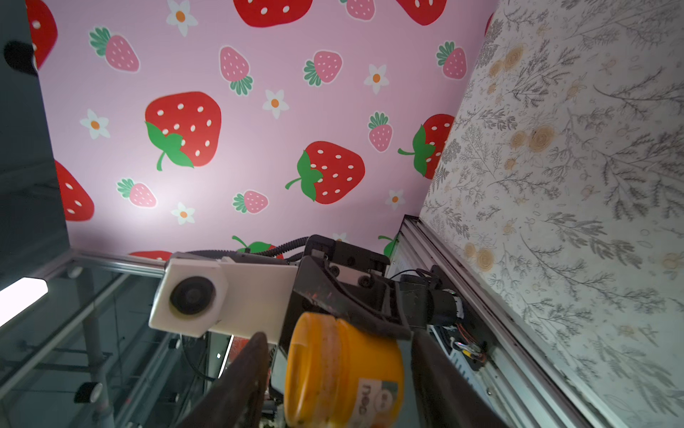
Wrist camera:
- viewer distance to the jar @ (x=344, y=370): 76 mm
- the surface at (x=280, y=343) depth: 152 mm
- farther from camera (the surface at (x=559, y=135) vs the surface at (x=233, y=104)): the surface at (x=233, y=104)
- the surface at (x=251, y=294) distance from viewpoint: 148 mm
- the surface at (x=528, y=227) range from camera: 366 mm
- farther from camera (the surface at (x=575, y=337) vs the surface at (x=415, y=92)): the surface at (x=415, y=92)
